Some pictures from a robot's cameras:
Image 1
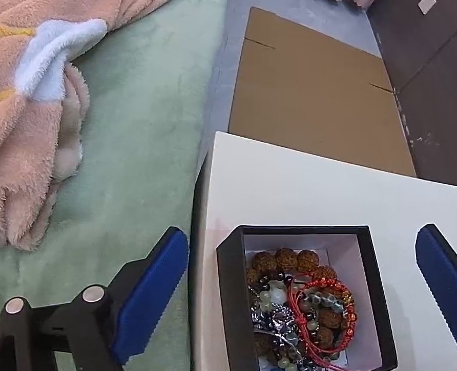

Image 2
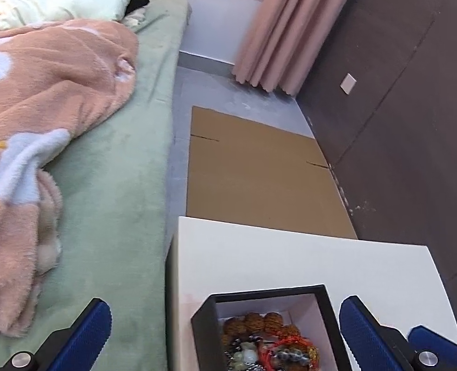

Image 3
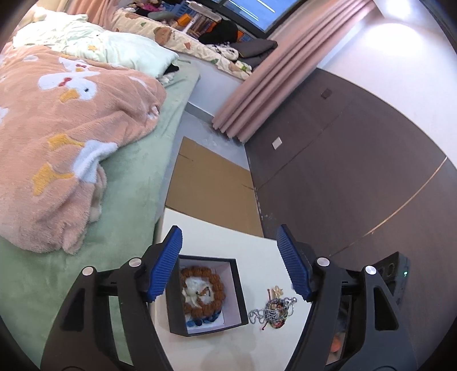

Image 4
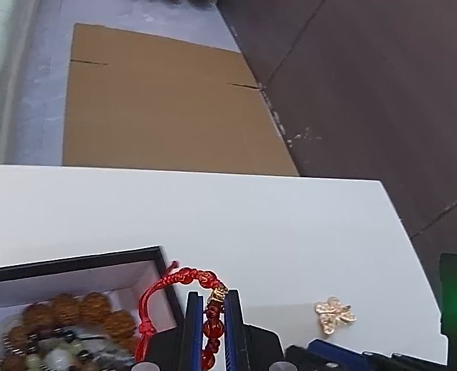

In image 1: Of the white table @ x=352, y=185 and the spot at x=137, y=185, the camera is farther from the white table @ x=352, y=185.
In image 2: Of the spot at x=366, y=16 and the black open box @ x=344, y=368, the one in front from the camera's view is the black open box @ x=344, y=368.
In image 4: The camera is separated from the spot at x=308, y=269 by 30.9 centimeters.
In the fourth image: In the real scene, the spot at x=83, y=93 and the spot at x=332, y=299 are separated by 89.5 centimeters, point to point.
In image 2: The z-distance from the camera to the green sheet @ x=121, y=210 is 28.2 centimeters.
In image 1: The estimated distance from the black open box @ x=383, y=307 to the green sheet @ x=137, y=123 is 25.6 centimeters.
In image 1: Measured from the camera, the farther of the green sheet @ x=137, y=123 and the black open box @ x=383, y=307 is the green sheet.
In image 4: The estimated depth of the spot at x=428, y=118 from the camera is 73.7 centimeters.
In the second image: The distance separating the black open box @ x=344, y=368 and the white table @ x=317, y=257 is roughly 15.6 centimeters.
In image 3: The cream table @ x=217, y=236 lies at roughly 35.7 centimeters from the camera.
